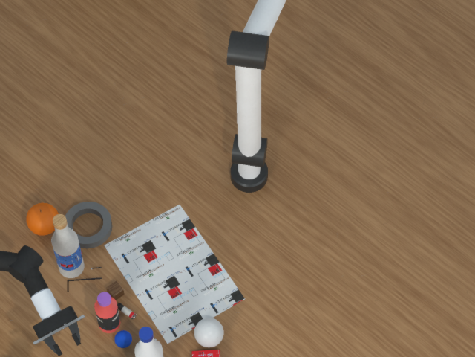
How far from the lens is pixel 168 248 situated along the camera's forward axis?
2.918 metres

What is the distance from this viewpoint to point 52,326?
8.499 feet

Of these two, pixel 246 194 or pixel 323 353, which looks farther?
pixel 246 194

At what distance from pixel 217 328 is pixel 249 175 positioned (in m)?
0.408

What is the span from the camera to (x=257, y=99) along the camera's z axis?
263.2 cm

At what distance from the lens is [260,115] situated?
2.722 metres

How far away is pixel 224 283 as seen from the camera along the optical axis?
2.872 metres

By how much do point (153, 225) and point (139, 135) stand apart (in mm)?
259

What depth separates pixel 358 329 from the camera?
110.82 inches

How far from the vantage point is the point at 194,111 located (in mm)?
3116

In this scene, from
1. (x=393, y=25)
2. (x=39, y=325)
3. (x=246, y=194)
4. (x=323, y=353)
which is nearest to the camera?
(x=39, y=325)

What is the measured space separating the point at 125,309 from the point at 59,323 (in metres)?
0.259

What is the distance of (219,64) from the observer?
3189 millimetres

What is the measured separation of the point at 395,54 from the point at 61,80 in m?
0.872

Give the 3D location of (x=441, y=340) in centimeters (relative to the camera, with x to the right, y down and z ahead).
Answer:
(46.7, 36.9, 280.1)

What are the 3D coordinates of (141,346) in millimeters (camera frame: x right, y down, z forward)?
(-203, 356, 2598)

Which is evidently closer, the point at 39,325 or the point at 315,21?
the point at 39,325

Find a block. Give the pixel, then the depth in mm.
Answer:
(115, 290), 2831 mm
